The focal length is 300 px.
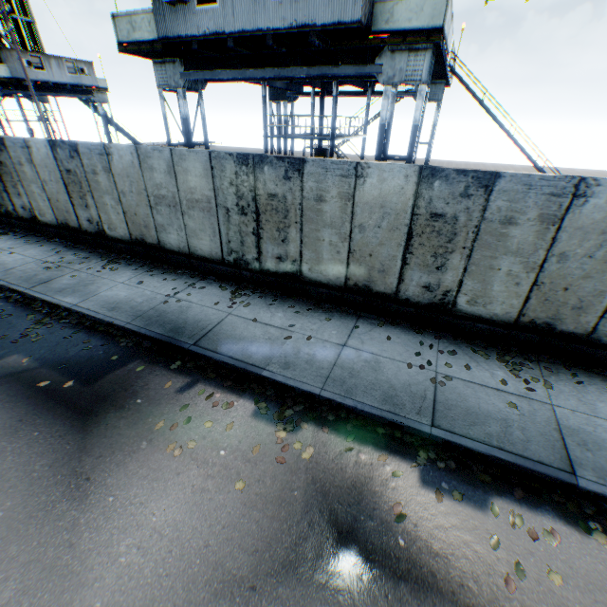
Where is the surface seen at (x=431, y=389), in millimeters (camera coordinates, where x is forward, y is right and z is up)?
(5512, 2317, -1559)

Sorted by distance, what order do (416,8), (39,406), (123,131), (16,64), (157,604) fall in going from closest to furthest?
(157,604)
(39,406)
(416,8)
(16,64)
(123,131)

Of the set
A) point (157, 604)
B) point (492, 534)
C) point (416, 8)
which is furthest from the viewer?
point (416, 8)

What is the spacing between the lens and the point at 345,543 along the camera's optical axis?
12.0 feet

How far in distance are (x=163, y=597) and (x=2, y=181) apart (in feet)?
49.0

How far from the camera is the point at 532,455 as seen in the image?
445 centimetres

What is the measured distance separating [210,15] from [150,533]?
41.8 feet

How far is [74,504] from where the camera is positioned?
3.95 metres

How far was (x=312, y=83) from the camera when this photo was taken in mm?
15914

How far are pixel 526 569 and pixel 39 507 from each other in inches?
235

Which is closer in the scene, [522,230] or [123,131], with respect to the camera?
[522,230]

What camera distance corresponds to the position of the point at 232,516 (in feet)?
12.7

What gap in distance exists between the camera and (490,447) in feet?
14.9

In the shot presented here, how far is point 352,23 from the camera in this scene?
790cm

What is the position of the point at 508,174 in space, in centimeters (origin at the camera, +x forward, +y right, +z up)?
(523, 354, 223)

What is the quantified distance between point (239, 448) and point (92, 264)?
8.51 m

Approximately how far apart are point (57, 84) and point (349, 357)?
36.0 m

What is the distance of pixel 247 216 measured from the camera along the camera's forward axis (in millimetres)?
7773

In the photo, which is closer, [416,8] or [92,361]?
[92,361]

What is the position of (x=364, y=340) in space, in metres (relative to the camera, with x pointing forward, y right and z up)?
(6.71, 1.35, -0.81)

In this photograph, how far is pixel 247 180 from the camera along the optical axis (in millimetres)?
7297

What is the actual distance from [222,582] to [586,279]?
23.9 ft

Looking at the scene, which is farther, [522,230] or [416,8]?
[416,8]
